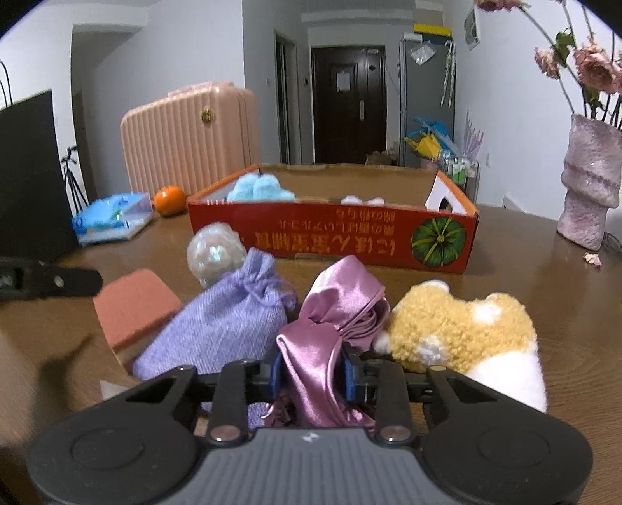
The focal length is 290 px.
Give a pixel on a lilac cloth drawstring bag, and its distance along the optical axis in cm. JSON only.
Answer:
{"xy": [226, 323], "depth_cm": 17.5}

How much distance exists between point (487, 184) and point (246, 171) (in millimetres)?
1592

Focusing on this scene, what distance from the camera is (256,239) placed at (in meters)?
0.317

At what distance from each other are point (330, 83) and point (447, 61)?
2.316m

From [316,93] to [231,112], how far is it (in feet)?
14.401

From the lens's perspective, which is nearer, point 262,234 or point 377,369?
point 377,369

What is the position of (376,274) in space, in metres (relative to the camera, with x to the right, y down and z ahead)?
(0.065, -0.006, 0.289)

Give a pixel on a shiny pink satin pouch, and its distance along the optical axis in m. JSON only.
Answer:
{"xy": [331, 323], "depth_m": 0.143}

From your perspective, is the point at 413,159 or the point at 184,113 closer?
the point at 184,113

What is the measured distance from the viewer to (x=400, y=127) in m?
2.495

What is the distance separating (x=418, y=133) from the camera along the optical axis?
2.287m

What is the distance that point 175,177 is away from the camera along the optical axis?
1.707 ft

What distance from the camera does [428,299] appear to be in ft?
0.548

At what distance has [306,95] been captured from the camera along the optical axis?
3.779 m

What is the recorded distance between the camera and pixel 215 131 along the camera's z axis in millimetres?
452

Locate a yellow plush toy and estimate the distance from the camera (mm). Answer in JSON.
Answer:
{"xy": [459, 326], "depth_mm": 147}

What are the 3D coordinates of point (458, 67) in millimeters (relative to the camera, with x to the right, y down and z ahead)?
(1331, -1941, 1836)

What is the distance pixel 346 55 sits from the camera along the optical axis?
11.312 feet

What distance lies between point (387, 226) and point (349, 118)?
179.25 inches

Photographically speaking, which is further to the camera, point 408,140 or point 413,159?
point 413,159
